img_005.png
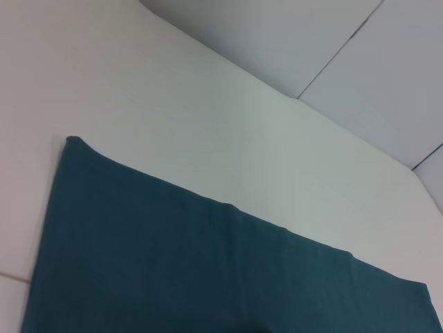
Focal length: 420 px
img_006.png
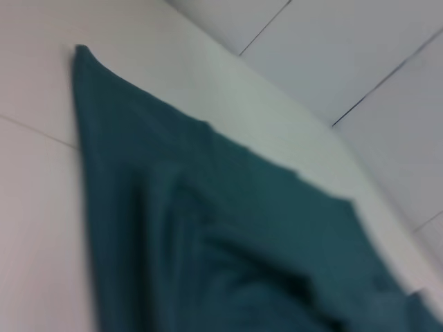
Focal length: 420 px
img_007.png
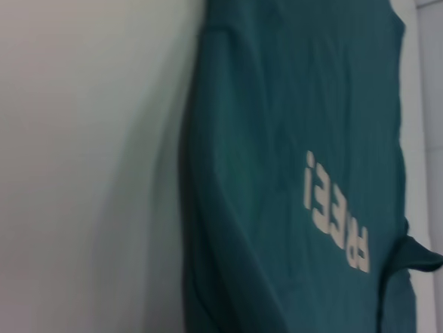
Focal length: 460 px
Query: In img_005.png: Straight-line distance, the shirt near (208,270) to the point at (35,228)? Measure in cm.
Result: 14.8
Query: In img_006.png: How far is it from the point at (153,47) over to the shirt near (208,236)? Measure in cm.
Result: 35.4
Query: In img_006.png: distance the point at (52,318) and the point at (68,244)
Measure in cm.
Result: 5.1
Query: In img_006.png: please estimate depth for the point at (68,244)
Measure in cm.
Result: 26.0
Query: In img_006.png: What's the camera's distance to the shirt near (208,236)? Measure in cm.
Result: 33.7
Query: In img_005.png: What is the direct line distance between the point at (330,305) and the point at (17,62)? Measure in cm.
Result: 39.9
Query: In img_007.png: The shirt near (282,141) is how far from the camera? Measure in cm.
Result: 30.5
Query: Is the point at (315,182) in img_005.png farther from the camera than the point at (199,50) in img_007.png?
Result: Yes.
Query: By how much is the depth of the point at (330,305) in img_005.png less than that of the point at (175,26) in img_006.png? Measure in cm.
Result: 31.0
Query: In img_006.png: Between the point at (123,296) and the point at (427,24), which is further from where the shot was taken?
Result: point at (427,24)
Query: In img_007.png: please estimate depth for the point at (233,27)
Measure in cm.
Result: 24.1
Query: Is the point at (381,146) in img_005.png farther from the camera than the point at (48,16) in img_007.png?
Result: Yes.
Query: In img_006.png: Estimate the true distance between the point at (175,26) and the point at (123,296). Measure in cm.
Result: 59.9
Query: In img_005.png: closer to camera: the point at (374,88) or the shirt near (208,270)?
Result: shirt near (208,270)
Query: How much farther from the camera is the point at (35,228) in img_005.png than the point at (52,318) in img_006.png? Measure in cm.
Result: 8.4
